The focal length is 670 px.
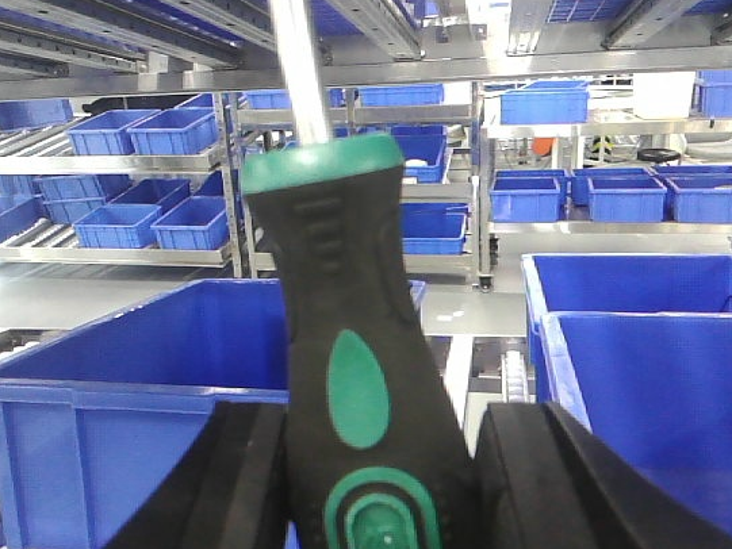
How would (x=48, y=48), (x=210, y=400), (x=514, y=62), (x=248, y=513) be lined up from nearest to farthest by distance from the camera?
(x=248, y=513)
(x=210, y=400)
(x=48, y=48)
(x=514, y=62)

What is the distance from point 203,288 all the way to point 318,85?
886 mm

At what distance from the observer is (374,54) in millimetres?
1024

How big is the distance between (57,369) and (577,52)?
0.798 m

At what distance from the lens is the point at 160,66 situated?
109.7 cm

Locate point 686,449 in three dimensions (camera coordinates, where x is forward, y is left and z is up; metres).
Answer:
(0.667, -0.321, -0.176)

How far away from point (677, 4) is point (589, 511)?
0.700 metres

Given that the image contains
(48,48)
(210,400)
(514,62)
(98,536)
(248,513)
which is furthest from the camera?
(514,62)

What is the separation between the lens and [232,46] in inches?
40.89

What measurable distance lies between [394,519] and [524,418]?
26mm

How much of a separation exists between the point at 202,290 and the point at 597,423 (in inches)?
22.37

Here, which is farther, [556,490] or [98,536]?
[98,536]

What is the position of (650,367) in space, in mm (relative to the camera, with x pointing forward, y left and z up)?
(658, -281, -92)

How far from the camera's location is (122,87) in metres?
1.097

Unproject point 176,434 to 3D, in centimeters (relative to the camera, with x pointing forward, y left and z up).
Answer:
(54.1, 15.0, -12.8)

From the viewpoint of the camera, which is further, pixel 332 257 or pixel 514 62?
pixel 514 62

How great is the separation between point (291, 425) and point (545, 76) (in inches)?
37.78

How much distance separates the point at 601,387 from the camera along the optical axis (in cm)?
67.2

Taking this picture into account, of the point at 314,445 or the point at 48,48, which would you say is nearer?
the point at 314,445

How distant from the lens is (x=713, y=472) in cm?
66.4

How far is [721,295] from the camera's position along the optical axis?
3.470 ft

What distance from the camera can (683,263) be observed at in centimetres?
105.7

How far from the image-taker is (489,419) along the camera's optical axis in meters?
0.108
